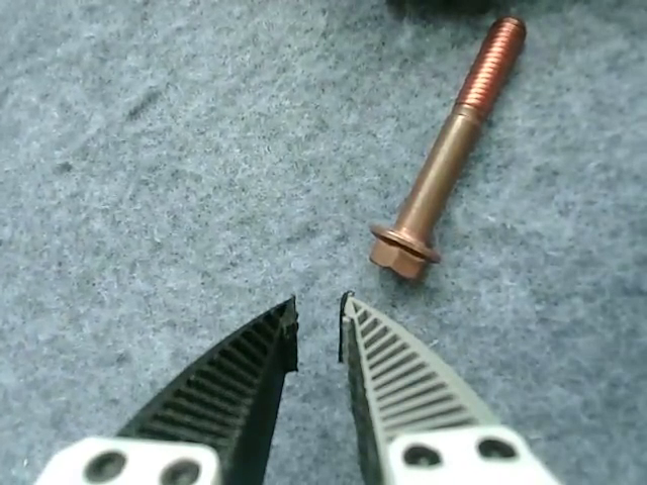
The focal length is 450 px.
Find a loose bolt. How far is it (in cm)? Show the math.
Location: (440, 172)
Edges: (394, 270), (490, 26)
Size in the image = √((490 - 394)² + (270 - 26)²) = 262 px
Actual size ≈ 7.2 cm
Depth = focal length × actual size / size in the image = 450 × 7.2 / 262 = 12.4 cm
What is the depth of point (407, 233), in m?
0.12
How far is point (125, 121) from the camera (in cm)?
16.1
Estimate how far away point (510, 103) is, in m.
0.13
